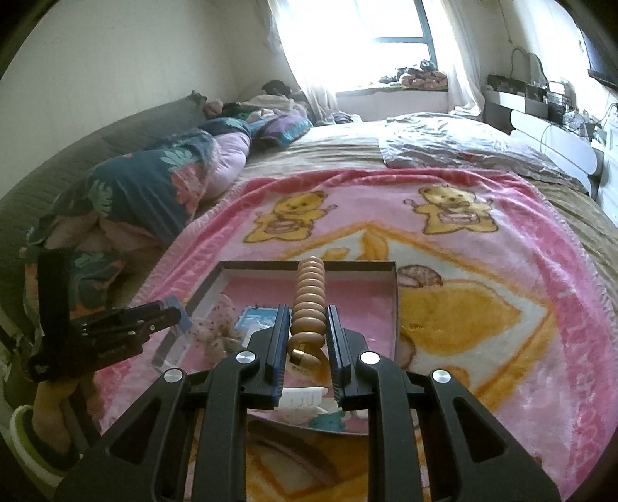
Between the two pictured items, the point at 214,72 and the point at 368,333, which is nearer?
the point at 368,333

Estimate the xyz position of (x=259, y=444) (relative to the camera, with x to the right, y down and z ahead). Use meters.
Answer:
(-0.050, 0.203, 0.189)

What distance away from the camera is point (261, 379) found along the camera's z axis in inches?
2.79

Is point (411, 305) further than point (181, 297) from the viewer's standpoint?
No

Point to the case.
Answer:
[176,332]

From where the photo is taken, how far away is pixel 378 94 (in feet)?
6.968

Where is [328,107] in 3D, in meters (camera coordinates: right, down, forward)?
(0.245, -1.639, 2.286)

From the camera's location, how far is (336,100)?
2.301 m

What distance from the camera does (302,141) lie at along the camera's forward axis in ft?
4.097

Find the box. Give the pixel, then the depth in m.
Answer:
(395, 297), 0.281 m

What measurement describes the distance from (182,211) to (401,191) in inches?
22.30

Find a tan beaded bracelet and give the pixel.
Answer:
(309, 297)

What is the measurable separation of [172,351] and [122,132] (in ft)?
5.327

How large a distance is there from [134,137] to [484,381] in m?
1.913

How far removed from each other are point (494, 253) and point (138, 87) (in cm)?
233.7

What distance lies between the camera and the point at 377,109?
223.1 centimetres

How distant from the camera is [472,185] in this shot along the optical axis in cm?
48.8

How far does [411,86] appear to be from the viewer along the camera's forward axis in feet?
6.344

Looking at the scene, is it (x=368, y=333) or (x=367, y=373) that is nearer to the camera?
(x=367, y=373)

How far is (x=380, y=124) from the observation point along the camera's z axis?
125.3cm
